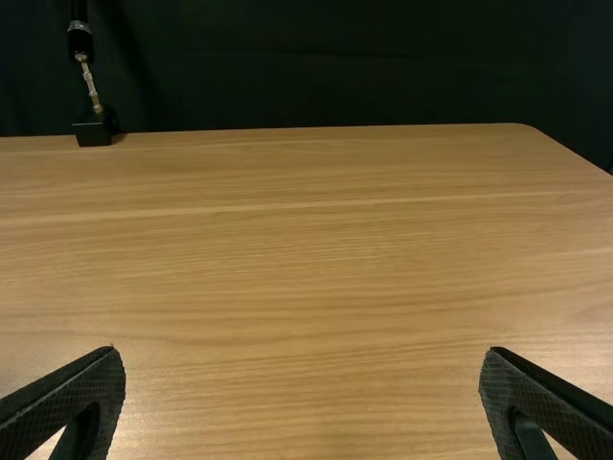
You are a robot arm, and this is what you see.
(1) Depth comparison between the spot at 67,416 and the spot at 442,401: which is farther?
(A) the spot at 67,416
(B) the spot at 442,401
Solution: (B)
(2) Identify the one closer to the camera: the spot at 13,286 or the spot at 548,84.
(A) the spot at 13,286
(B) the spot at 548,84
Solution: (A)
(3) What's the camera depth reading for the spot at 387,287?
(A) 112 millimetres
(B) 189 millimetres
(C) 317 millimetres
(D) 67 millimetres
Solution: (C)
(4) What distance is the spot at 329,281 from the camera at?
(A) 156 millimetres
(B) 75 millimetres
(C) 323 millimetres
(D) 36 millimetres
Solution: (C)
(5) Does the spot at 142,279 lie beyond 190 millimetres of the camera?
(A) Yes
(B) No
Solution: (A)
